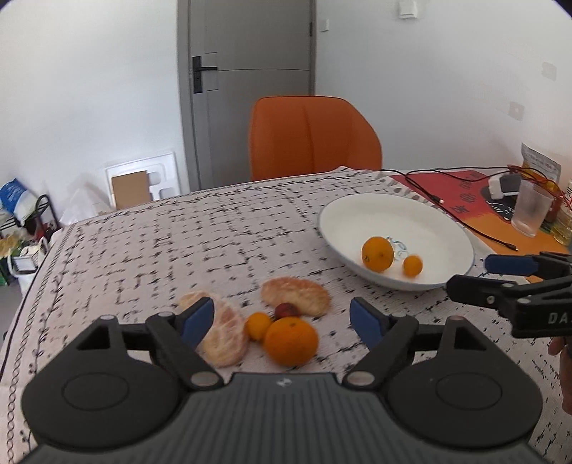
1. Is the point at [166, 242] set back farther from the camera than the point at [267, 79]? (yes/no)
no
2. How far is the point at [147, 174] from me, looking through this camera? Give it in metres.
1.45 m
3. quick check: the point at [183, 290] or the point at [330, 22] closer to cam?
the point at [183, 290]
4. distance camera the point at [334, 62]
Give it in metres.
1.33 m
